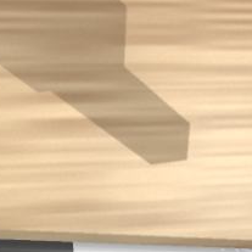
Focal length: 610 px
Q1. How far is point [88, 145] away from point [156, 222] (inches)? Reply in plain English.
A1. approx 1.3 inches

Q2. Report the point-to-point distance between point [97, 106] and point [177, 138]. Measure in inches. Reply in plain English.
A2. Approximately 1.0 inches.

Q3. Give me the depth of point [88, 145]. Measure in inches. Reply in plain English.
A3. It's roughly 6.7 inches from the lens.

Q4. Tell me the distance from the viewpoint to point [215, 97]. Measure in inches. Reply in plain English.
A4. That's 6.8 inches.

Q5. How far does point [97, 106] lie from the point of view of this shot (inches)? Reply in plain English.
A5. About 6.6 inches from the camera.

Q6. Please determine how far apart point [36, 96] and point [215, 97] are. Measure in inches. Reply in plain English.
A6. About 2.0 inches.

Q7. Estimate depth: point [36, 96]. Measure in inches. Reply in plain English.
A7. Roughly 6.5 inches from the viewpoint.

